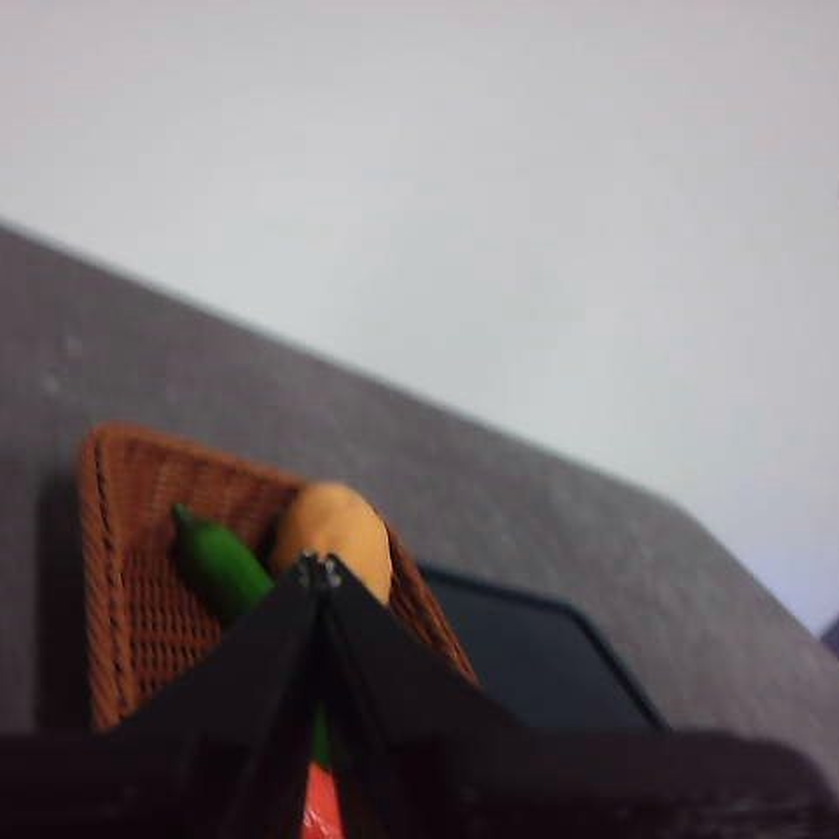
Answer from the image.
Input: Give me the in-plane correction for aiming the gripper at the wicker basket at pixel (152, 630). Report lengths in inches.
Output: left 3.1 inches; down 5.9 inches
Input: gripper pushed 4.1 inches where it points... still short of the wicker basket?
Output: yes
